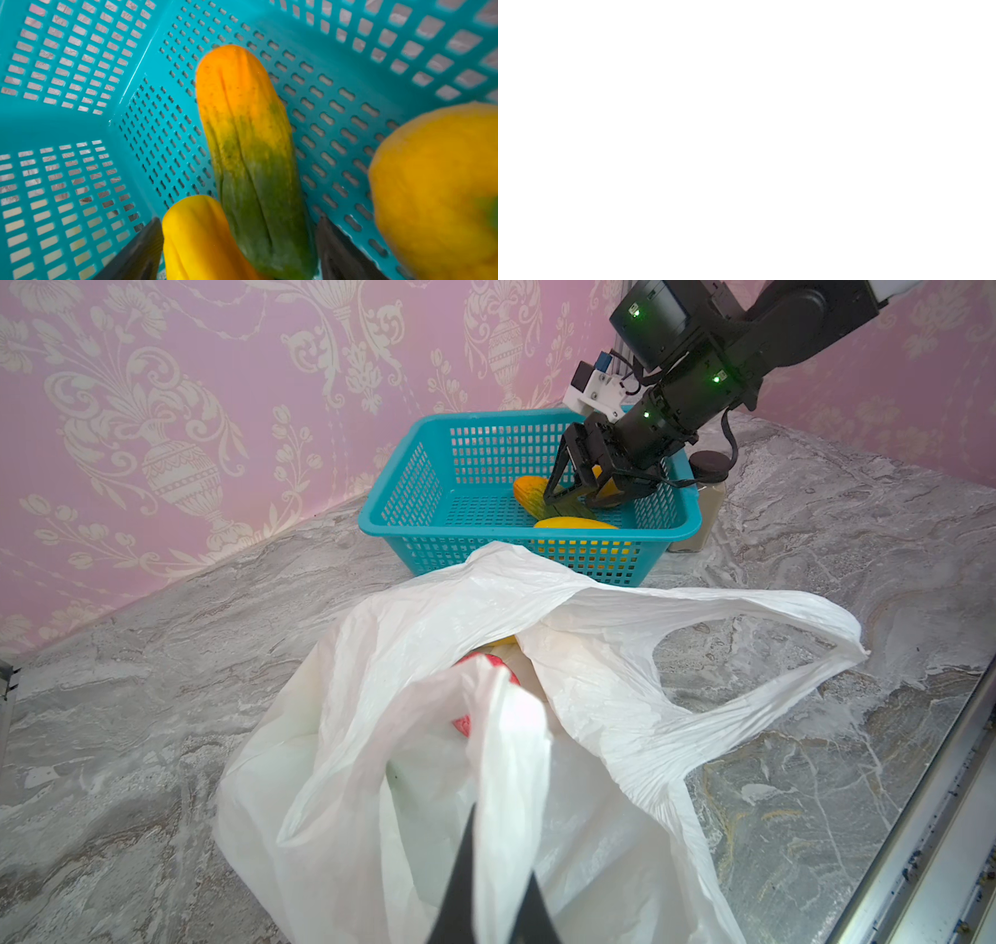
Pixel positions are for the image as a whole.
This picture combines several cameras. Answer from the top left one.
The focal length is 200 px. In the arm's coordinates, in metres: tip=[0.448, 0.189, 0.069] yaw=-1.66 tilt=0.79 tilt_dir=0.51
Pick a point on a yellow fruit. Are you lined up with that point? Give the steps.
Yellow fruit: at (207, 248)
Where the gripper would land if lowered straight down: (242, 223)
Offset right in the picture ≈ -0.023 m
Offset up in the picture ≈ -0.016 m
Picture right, in the arm's axes = (cos(yaw), sin(yaw)) = (cos(-1.66), sin(-1.66)) = (-0.089, -0.996)
Picture up, in the arm's axes = (-sin(yaw), cos(yaw)) = (0.996, -0.089)
Move = offset right × picture right + offset up × picture up = -0.023 × (-0.089, -0.996) + (-0.016) × (0.996, -0.089) = (-0.014, 0.024) m
Target = tip + move = (0.448, 0.189) + (-0.014, 0.024) = (0.434, 0.213) m
Length of the move = √((-0.014)² + 0.024²) = 0.028 m
Lined up (within 0.02 m)? 0.028 ≥ 0.02, so no
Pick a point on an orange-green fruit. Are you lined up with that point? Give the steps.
Orange-green fruit: at (246, 143)
Where the gripper would land if lowered straight down: (242, 223)
Offset right in the picture ≈ 0.004 m
Offset up in the picture ≈ 0.038 m
Picture right, in the arm's axes = (cos(yaw), sin(yaw)) = (cos(-1.66), sin(-1.66)) = (-0.089, -0.996)
Picture up, in the arm's axes = (-sin(yaw), cos(yaw)) = (0.996, -0.089)
Move = offset right × picture right + offset up × picture up = 0.004 × (-0.089, -0.996) + 0.038 × (0.996, -0.089) = (0.037, -0.007) m
Target = tip + move = (0.448, 0.189) + (0.037, -0.007) = (0.485, 0.182) m
Length of the move = √(0.037² + (-0.007)²) = 0.038 m
Lined up (within 0.02 m)? 0.038 ≥ 0.02, so no
